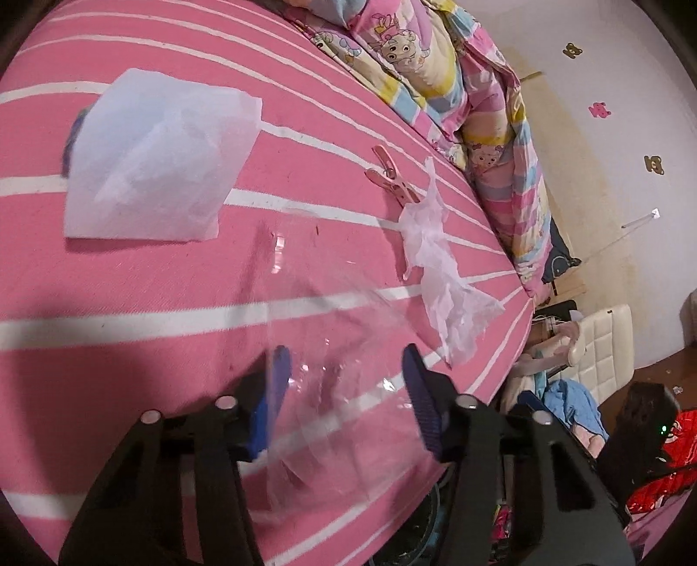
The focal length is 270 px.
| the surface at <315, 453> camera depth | 0.117 m. |
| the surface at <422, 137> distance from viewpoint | 0.476 m. |
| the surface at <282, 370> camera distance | 0.106 m. |
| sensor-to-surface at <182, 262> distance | 0.102 m. |
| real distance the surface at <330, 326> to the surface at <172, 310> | 0.089 m. |
